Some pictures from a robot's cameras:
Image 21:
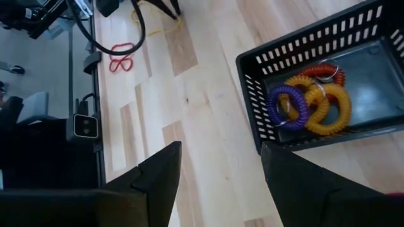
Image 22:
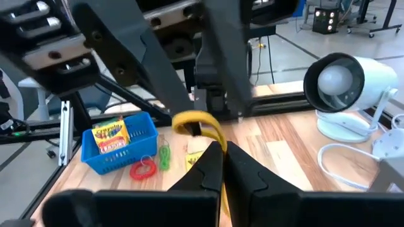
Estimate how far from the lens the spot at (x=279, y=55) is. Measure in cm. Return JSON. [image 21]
{"value_cm": 22.3}
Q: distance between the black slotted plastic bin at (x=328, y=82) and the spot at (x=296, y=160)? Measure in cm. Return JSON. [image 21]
{"value_cm": 18.1}
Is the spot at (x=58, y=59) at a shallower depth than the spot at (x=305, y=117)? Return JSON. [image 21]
{"value": false}
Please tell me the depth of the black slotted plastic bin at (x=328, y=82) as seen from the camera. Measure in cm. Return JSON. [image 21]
{"value_cm": 22.0}
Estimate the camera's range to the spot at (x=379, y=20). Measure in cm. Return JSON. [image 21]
{"value_cm": 19.0}
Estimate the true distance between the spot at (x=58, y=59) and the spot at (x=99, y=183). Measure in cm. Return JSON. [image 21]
{"value_cm": 261.8}
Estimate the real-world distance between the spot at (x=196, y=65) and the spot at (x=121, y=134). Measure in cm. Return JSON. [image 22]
{"value_cm": 23.0}
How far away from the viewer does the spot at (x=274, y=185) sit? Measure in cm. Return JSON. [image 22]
{"value_cm": 6.0}
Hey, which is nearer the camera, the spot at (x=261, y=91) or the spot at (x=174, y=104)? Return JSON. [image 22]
{"value": "spot at (x=174, y=104)"}
